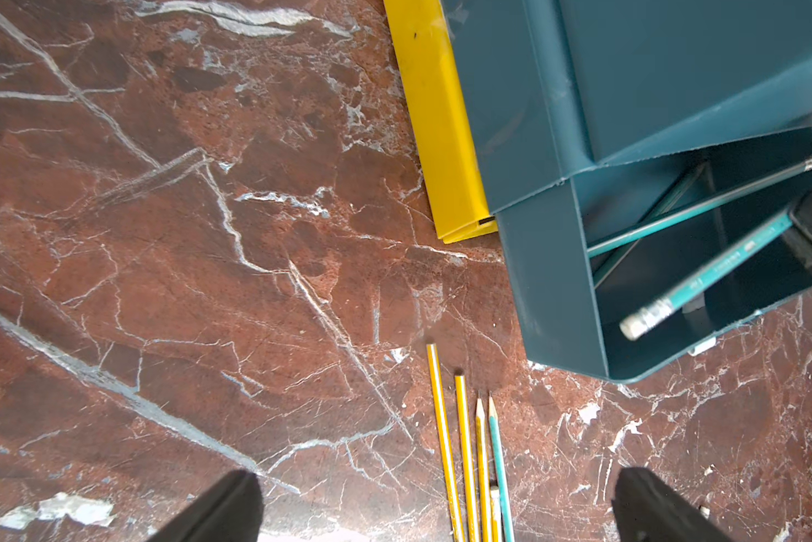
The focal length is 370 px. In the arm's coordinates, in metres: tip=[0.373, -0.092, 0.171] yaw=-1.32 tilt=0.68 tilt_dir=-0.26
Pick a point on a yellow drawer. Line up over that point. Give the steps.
Yellow drawer: at (437, 120)
Where the gripper would land: (345, 388)
Gap right in the picture ≈ 0.041 m
Gap up in the picture ≈ 0.152 m
Picture right, in the arm's axes = (cos(yaw), sin(yaw)) = (cos(-1.32), sin(-1.32)) = (0.248, -0.969)
Picture up, in the arm's axes = (-sin(yaw), cos(yaw)) = (0.969, 0.248)
Move = gap right × picture right + gap up × picture up = 0.041 × (0.248, -0.969) + 0.152 × (0.969, 0.248) = (0.157, -0.002) m
Target = tip + move = (0.373, -0.092) + (0.157, -0.002) = (0.530, -0.094) m
Distance to move = √(0.157² + (-0.002)²) = 0.157 m
Lined up before moving (within 0.02 m)? 0.157 ≥ 0.02, so no
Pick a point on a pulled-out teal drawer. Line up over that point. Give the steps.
Pulled-out teal drawer: at (556, 269)
Where the gripper would land: (345, 388)
Gap right in the picture ≈ 0.072 m
Gap up in the picture ≈ 0.061 m
Picture right, in the arm's axes = (cos(yaw), sin(yaw)) = (cos(-1.32), sin(-1.32)) = (0.248, -0.969)
Picture up, in the arm's axes = (-sin(yaw), cos(yaw)) = (0.969, 0.248)
Move = gap right × picture right + gap up × picture up = 0.072 × (0.248, -0.969) + 0.061 × (0.969, 0.248) = (0.077, -0.055) m
Target = tip + move = (0.373, -0.092) + (0.077, -0.055) = (0.450, -0.147) m
Distance to move = √(0.077² + (-0.055)²) = 0.095 m
Lined up before moving (within 0.02 m)? 0.095 ≥ 0.02, so no
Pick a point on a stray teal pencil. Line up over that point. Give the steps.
Stray teal pencil: at (500, 466)
Where the gripper would land: (345, 388)
Gap right in the picture ≈ 0.114 m
Gap up in the picture ≈ -0.060 m
Picture right, in the arm's axes = (cos(yaw), sin(yaw)) = (cos(-1.32), sin(-1.32)) = (0.248, -0.969)
Picture up, in the arm's axes = (-sin(yaw), cos(yaw)) = (0.969, 0.248)
Move = gap right × picture right + gap up × picture up = 0.114 × (0.248, -0.969) + (-0.060) × (0.969, 0.248) = (-0.030, -0.125) m
Target = tip + move = (0.373, -0.092) + (-0.030, -0.125) = (0.343, -0.217) m
Distance to move = √((-0.030)² + (-0.125)²) = 0.129 m
Lined up before moving (within 0.02 m)? 0.129 ≥ 0.02, so no
